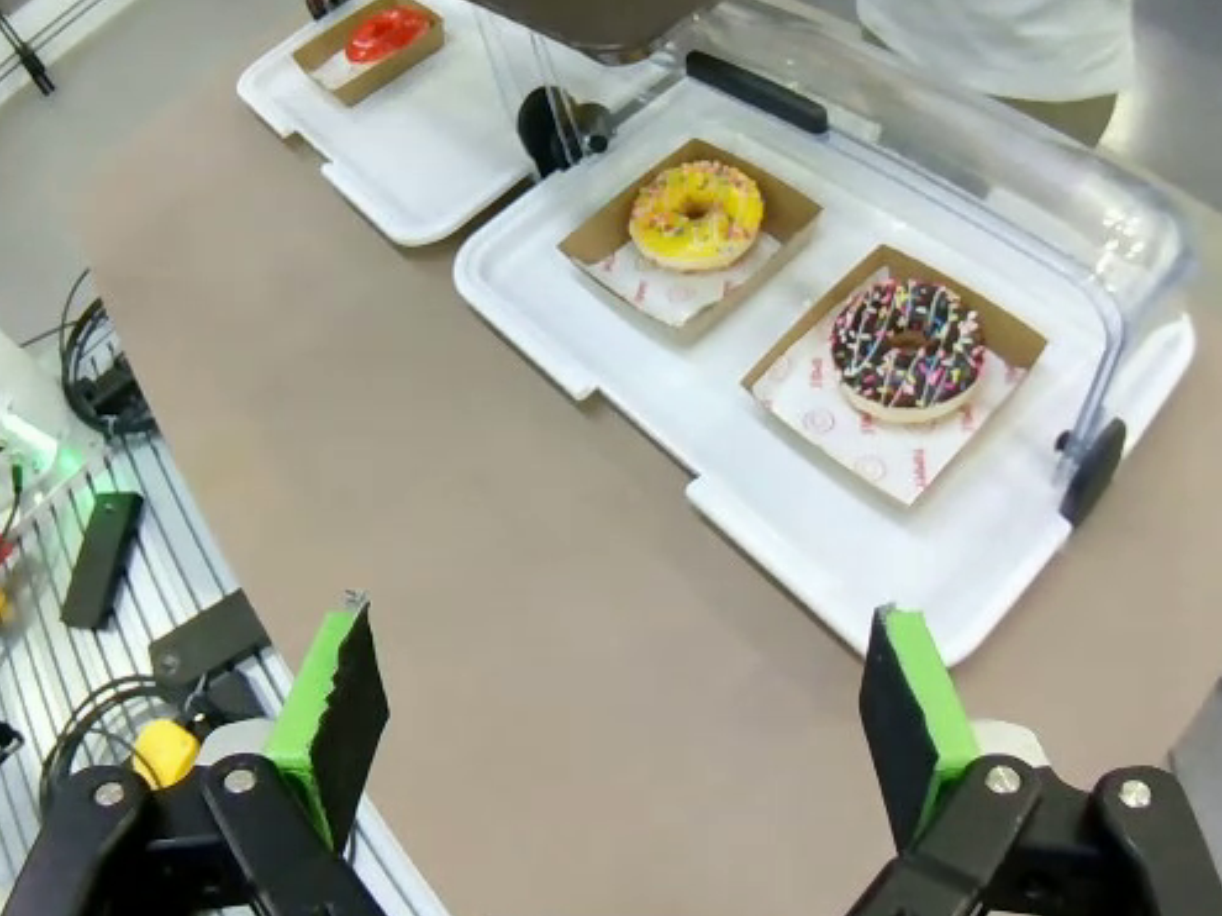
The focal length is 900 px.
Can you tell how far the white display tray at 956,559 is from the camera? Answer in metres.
I'd say 0.448 metres.
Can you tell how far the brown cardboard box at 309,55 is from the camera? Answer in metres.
I'd say 0.936 metres.
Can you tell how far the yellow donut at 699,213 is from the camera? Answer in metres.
I'd say 0.622 metres.
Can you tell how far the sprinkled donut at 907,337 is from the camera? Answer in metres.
I'd say 0.499 metres.
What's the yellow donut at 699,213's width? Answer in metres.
I'd put it at 0.090 metres.
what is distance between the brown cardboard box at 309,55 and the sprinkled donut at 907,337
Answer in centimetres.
Straight line: 73.7 centimetres.
